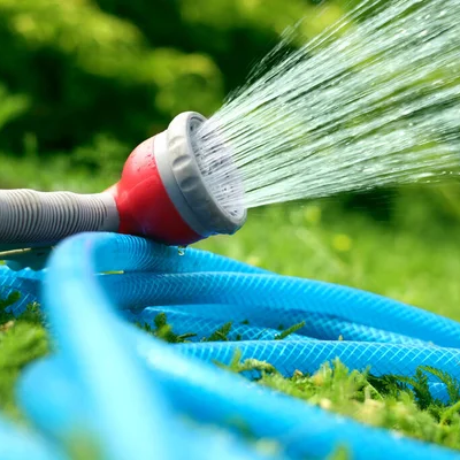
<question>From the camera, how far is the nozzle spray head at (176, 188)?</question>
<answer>26.8 inches</answer>
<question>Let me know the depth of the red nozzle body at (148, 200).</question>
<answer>27.4 inches</answer>
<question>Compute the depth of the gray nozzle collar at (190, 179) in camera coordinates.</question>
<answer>26.6 inches</answer>
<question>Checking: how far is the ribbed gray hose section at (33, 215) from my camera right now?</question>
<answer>26.2 inches</answer>
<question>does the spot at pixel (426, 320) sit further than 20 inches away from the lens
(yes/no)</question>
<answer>Yes</answer>
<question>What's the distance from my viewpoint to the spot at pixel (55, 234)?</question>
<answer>27.0 inches</answer>
